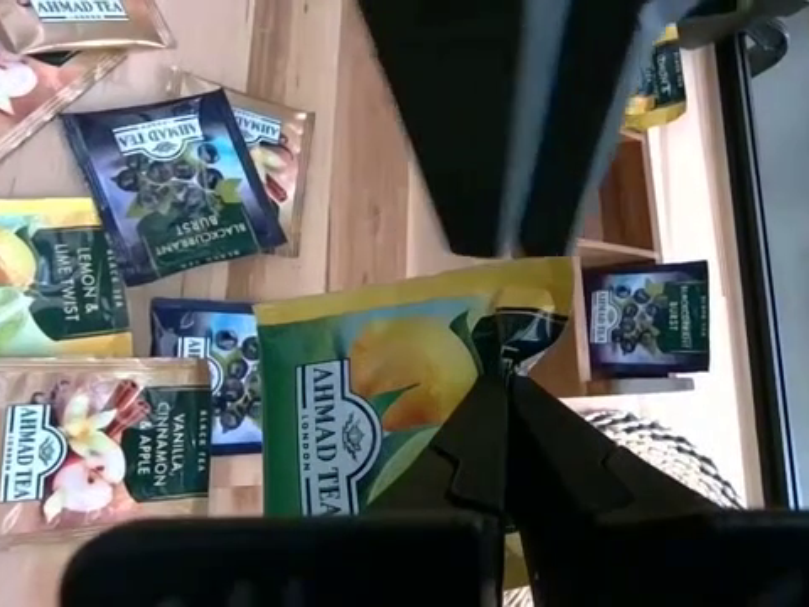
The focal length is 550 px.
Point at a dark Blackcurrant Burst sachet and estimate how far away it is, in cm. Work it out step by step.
Pixel: (186, 208)
Edges: (154, 104), (195, 265)
Size in the image = sqrt((195 - 154)^2 + (265 - 104)^2) = 166 px
Physical size: about 7.0 cm
Distance from the camera = focal length * physical size / size in the image = 550 * 7.0 / 166 = 23.2 cm
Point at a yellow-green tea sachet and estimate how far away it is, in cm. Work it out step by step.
Pixel: (17, 292)
Edges: (17, 199), (20, 354)
Size in the image = sqrt((20 - 17)^2 + (354 - 199)^2) = 155 px
Physical size: about 5.8 cm
Distance from the camera = focal length * physical size / size in the image = 550 * 5.8 / 155 = 20.6 cm
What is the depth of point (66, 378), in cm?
19.7
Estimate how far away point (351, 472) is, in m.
0.11
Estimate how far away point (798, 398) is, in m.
2.08
